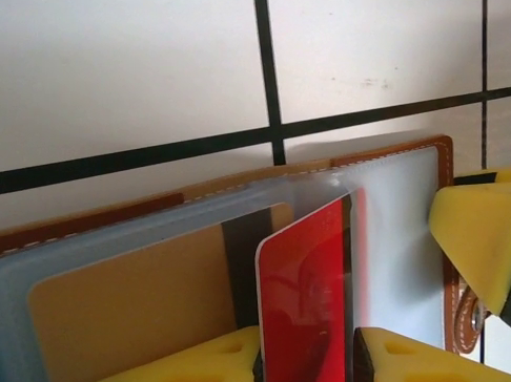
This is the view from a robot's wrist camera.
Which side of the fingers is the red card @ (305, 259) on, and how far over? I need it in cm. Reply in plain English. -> Close to 0.2 centimeters left.
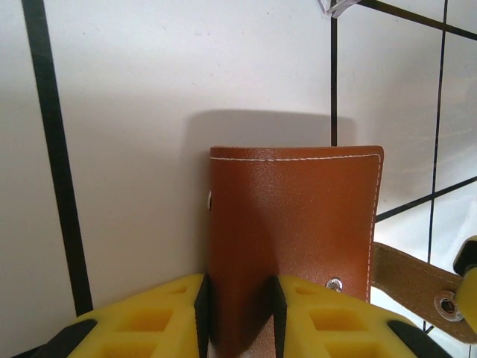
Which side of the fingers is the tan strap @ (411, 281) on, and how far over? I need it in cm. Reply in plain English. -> Close to 6.7 centimeters right.
